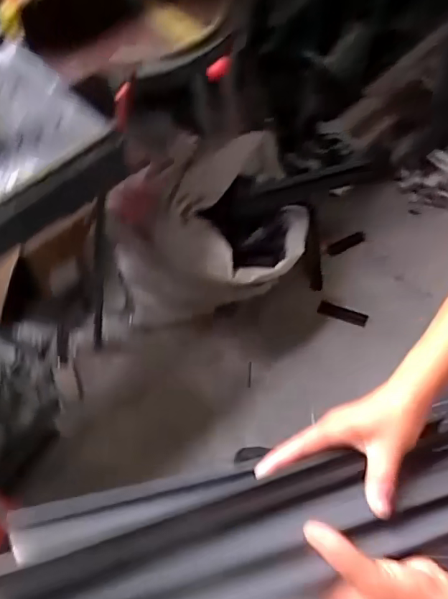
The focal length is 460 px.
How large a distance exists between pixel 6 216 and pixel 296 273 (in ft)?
3.102

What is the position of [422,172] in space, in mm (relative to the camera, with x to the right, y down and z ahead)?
(656, -395, 1759)

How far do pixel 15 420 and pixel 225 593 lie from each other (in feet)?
3.648

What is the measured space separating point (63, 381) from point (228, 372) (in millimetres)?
496

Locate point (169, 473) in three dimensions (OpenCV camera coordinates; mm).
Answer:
(-164, 523, 1284)

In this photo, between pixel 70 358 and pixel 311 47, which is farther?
pixel 311 47

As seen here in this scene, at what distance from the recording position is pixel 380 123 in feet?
6.235

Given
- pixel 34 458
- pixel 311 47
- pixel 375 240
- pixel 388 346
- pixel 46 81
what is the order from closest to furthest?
pixel 46 81, pixel 34 458, pixel 388 346, pixel 375 240, pixel 311 47

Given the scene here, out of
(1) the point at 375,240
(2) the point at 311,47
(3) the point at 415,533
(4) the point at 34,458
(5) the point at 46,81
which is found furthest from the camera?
(2) the point at 311,47

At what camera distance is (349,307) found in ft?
4.964

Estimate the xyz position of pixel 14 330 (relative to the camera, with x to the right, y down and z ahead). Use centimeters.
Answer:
(-61.2, 10.0, 128.6)

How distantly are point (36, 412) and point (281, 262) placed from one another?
81.1 centimetres

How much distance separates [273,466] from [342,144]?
1549mm

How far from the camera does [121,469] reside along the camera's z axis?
1268 millimetres

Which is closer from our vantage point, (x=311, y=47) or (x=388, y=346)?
(x=388, y=346)

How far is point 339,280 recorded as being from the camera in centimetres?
157.8

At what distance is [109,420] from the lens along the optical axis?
130.8 cm

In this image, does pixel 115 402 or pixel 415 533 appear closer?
pixel 415 533

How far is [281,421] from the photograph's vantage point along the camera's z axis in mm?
1325

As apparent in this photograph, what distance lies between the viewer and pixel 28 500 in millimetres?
1160

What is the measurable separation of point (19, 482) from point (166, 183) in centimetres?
93.5

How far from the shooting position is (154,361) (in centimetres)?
137.5

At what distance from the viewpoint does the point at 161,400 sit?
1.340 meters
